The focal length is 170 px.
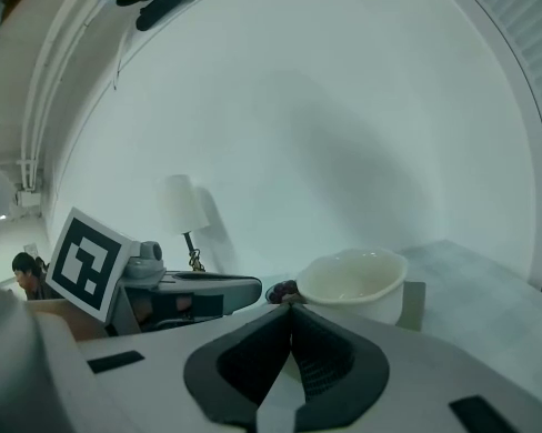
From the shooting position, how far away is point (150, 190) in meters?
0.652

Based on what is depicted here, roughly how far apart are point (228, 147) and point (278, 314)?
51.9cm

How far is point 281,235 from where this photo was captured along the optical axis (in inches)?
19.20

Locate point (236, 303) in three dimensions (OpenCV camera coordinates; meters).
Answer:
(-0.032, 0.076, 0.137)

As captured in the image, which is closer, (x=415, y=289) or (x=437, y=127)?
(x=415, y=289)

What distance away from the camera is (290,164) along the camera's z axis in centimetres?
45.4

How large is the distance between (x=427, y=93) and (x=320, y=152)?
14.51 inches

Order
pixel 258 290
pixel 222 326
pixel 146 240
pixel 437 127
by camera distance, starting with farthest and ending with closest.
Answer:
1. pixel 146 240
2. pixel 437 127
3. pixel 258 290
4. pixel 222 326

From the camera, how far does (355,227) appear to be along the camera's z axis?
0.416 metres

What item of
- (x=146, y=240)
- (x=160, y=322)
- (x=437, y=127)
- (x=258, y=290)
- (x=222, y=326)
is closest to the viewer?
(x=222, y=326)

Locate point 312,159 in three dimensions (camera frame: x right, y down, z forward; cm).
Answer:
(10.9, -15.5, 43.2)

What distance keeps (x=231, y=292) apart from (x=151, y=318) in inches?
2.70

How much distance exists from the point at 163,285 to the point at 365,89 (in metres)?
0.579

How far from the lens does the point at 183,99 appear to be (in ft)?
1.790

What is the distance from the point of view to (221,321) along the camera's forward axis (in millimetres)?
80

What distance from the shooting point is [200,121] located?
1.740 feet

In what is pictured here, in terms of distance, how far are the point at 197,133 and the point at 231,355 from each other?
639mm

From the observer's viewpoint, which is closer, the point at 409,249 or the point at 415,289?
the point at 415,289

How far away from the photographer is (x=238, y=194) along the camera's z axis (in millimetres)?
516

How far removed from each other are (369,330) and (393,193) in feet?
1.412

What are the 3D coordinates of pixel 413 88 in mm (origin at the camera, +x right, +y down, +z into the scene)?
(381, -369, 305)

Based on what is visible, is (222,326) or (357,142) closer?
(222,326)

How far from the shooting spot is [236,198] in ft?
1.707
